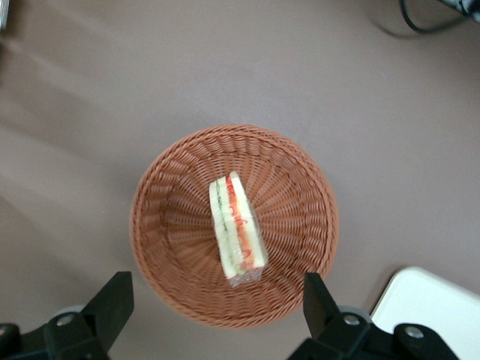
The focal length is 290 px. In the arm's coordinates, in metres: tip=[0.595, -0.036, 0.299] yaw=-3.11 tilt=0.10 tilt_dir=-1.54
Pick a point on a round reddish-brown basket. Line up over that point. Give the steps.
Round reddish-brown basket: at (166, 225)
Where the gripper would land: (231, 214)
Offset right in the picture ~ -0.104 m
Offset up in the picture ~ -0.030 m
Picture right, in the arm's axes = (cos(yaw), sin(yaw)) = (cos(-3.11), sin(-3.11)) = (-1.000, -0.032)
Picture up, in the arm's axes = (-sin(yaw), cos(yaw)) = (0.032, -1.000)
Move = offset right * picture right + offset up * picture up = -0.104 * (-1.000, -0.032) + (-0.030) * (0.032, -1.000) = (0.103, 0.033) m
Target = tip + move = (0.595, -0.036) + (0.103, 0.033) = (0.698, -0.003) m
Length of the move = sqrt(0.103**2 + 0.033**2) = 0.108 m
Lined up to begin with (within 0.02 m)? 0.108 >= 0.02, so no
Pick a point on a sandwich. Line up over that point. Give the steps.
Sandwich: at (236, 229)
Where the gripper would land: (231, 214)
Offset right in the picture ~ 0.006 m
Offset up in the picture ~ -0.017 m
Picture right, in the arm's axes = (cos(yaw), sin(yaw)) = (cos(-3.11), sin(-3.11)) = (-1.000, -0.032)
Picture up, in the arm's axes = (-sin(yaw), cos(yaw)) = (0.032, -1.000)
Move = offset right * picture right + offset up * picture up = 0.006 * (-1.000, -0.032) + (-0.017) * (0.032, -1.000) = (-0.007, 0.017) m
Target = tip + move = (0.595, -0.036) + (-0.007, 0.017) = (0.588, -0.019) m
Length of the move = sqrt((-0.007)**2 + 0.017**2) = 0.018 m
Lined up to begin with (within 0.02 m)? 0.018 < 0.02, so yes
